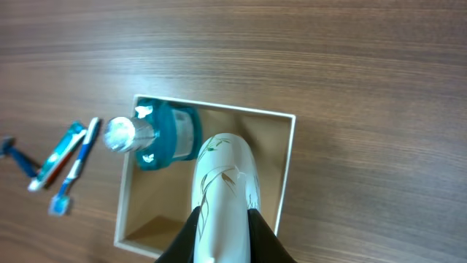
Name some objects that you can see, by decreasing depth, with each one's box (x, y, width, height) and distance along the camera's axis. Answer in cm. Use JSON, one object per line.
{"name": "blue toothbrush", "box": [49, 118, 51, 98], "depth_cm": 41.6}
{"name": "toothpaste tube", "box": [28, 121, 59, 70], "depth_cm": 40.4}
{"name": "white box", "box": [115, 94, 181, 165], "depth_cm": 35.5}
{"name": "teal mouthwash bottle", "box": [104, 98, 98, 72], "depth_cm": 23.9}

